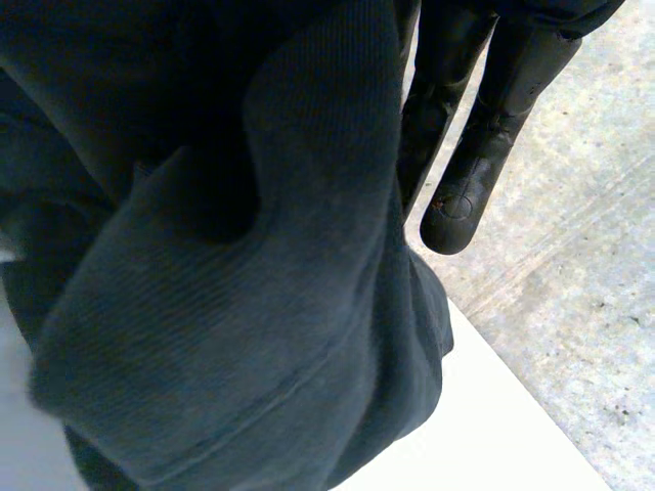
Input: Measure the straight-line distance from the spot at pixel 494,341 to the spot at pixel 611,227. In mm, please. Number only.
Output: 225
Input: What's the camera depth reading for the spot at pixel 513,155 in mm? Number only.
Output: 632
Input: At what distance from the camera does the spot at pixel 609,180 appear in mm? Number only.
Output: 560
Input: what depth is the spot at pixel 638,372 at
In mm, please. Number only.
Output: 506
